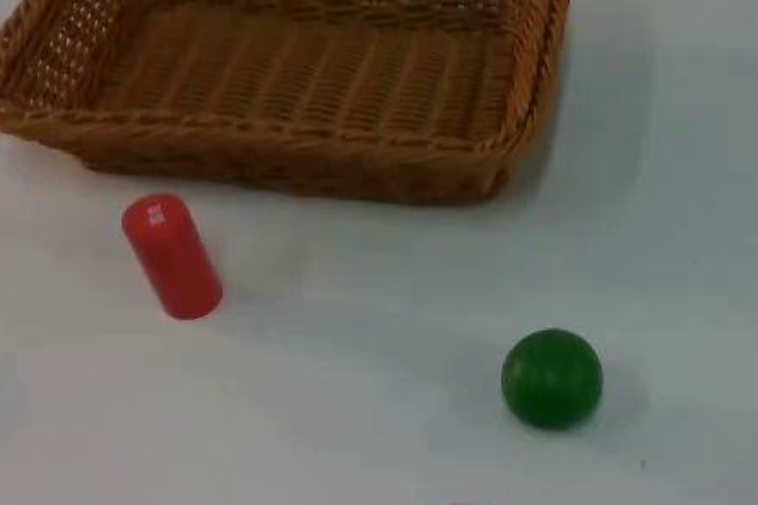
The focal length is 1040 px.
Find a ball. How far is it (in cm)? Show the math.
Location: (553, 377)
Edges: (502, 380), (603, 380)
Span in pixels = 603 − 502 = 101 px
True span ≈ 4.3 cm
Distance = focal length × true span / span in pixels = 1040 × 4.3 / 101 = 44.3 cm
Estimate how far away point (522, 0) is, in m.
0.62
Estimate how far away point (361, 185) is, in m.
0.54
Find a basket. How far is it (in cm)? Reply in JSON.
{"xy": [300, 53], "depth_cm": 62.6}
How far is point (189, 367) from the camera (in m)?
0.49
